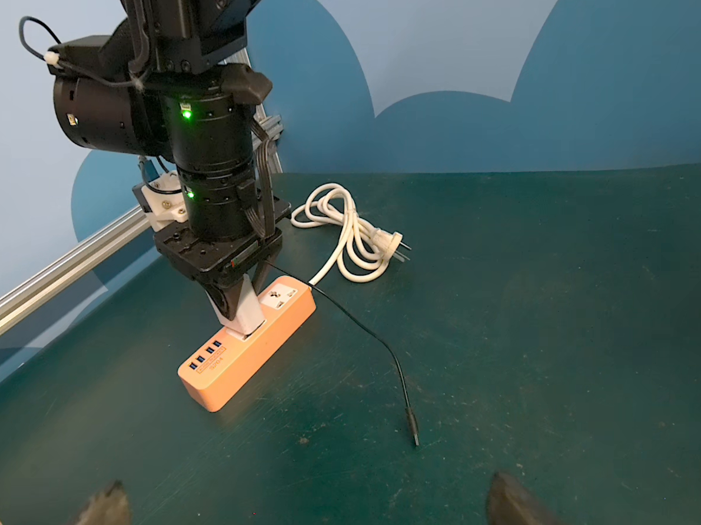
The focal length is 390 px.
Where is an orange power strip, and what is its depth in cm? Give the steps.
Position in the image: (220, 367)
Edges: (191, 396), (303, 284)
Apparent size = √((303 - 191)² + (396 - 284)²) = 158 px
Physical size ≈ 14.7 cm
Distance from the camera = focal length × physical size / apparent size = 390 × 14.7 / 158 = 36.3 cm
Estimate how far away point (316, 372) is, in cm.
36.1
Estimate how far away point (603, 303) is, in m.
0.339
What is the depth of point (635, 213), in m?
0.414
